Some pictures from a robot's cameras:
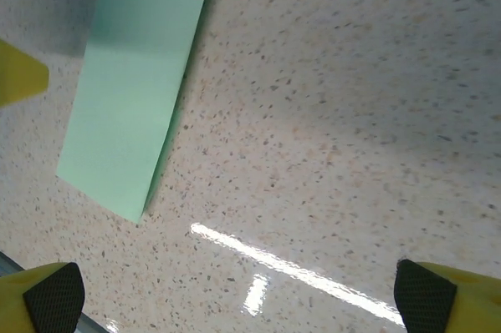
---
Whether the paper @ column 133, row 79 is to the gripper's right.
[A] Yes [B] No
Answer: [B]
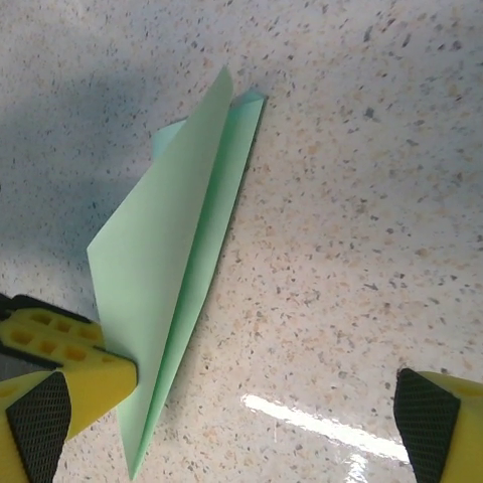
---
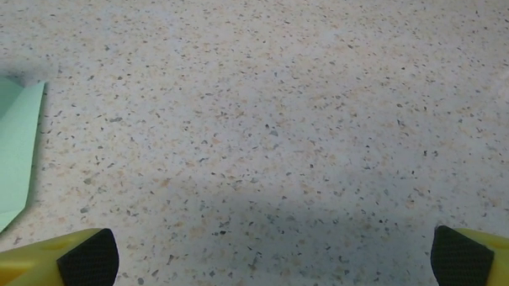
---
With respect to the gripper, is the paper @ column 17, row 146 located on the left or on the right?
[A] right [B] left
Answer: [B]
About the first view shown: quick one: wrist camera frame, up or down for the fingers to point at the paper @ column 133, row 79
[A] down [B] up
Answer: [B]
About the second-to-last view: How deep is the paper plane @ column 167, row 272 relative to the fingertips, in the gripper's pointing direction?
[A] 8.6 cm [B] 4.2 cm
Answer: [A]
